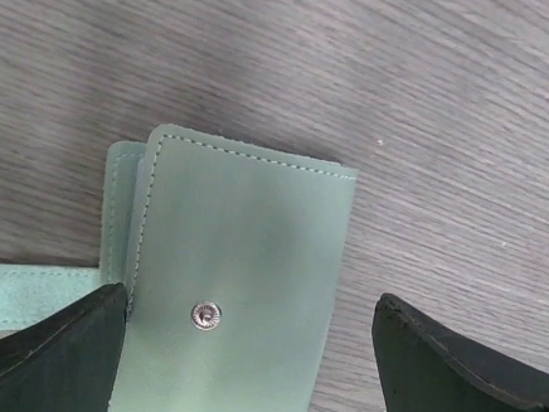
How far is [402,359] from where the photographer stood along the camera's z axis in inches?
4.68

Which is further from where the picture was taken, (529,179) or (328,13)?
(529,179)

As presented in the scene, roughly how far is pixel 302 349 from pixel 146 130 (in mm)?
85

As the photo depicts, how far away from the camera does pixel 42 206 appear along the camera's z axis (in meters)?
0.149

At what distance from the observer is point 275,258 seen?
14.7 cm

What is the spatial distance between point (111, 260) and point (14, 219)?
0.031 meters

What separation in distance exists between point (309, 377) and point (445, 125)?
10.0cm

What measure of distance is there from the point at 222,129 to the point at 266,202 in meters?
0.032

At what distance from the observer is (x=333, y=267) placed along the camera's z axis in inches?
6.20

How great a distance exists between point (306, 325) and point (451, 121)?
0.089 m

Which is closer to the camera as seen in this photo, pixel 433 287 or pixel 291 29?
pixel 291 29

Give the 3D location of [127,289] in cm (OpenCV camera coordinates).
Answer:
(-4.4, 2.5, 14.3)

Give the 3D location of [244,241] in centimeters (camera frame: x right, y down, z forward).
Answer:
(-0.9, 1.0, 14.3)

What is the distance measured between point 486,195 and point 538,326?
6.8cm

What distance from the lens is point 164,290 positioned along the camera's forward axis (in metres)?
0.142

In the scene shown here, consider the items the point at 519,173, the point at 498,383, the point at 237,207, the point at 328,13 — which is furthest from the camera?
the point at 519,173

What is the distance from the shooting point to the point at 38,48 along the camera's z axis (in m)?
0.141

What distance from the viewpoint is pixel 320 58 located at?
0.163m

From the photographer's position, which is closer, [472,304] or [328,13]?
[328,13]

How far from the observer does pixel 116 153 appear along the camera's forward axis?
152 millimetres

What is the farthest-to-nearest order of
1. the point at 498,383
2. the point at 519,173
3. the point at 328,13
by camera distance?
the point at 519,173 → the point at 328,13 → the point at 498,383

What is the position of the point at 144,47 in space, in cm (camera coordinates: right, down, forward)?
(-3.9, -4.7, 14.8)

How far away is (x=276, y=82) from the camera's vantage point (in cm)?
16.1
